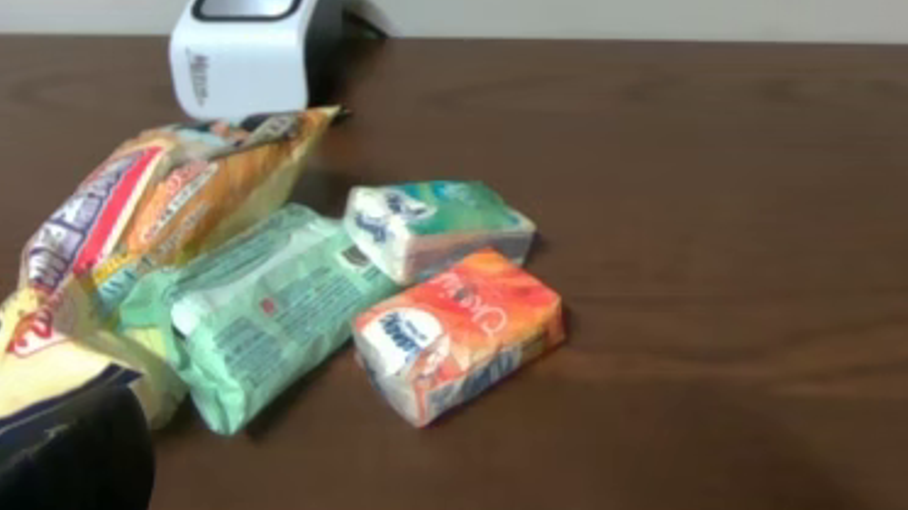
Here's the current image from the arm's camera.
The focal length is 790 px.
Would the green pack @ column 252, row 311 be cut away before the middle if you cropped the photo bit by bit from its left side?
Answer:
yes
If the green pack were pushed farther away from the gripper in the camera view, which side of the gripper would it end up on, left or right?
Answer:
left
